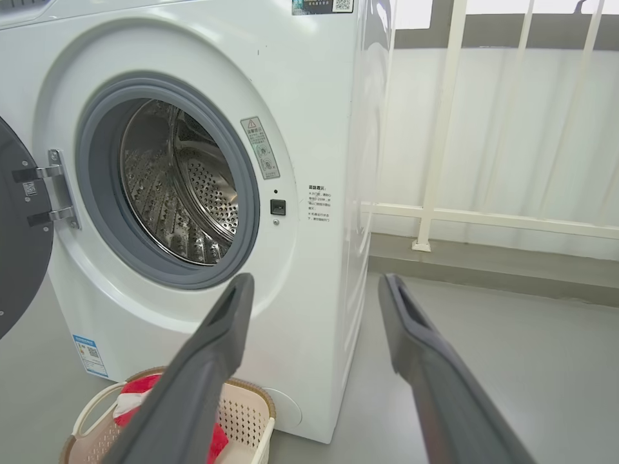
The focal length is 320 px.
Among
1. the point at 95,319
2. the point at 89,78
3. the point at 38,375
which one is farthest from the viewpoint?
the point at 38,375

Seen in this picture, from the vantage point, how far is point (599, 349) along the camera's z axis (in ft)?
2.718

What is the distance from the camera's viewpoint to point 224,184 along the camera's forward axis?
0.784m

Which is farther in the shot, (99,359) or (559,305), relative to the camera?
(559,305)

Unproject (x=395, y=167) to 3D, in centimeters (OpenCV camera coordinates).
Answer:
(31.9, -24.3, 118.7)

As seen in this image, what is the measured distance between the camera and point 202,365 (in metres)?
0.065

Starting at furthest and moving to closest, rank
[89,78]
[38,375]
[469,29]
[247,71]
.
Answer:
[469,29] > [38,375] > [89,78] > [247,71]

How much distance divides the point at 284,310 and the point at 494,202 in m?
1.029

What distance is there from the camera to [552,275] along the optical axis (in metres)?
1.086

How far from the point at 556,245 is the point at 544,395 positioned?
0.725 meters

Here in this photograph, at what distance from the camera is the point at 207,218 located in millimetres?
830

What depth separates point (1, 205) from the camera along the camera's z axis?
1.447 ft

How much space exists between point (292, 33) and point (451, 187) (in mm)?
1020

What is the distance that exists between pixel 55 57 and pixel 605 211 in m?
1.493

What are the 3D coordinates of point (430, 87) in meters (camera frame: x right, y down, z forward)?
(0.406, -0.490, 1.064)

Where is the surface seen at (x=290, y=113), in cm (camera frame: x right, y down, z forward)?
(-2.3, -13.8, 36.5)

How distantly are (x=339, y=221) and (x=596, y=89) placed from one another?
1.119 m

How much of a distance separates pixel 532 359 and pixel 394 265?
1.602 feet

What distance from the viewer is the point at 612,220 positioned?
3.529ft

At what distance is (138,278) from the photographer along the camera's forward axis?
560 millimetres

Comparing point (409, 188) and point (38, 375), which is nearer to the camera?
point (38, 375)

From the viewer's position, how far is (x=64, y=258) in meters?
0.574
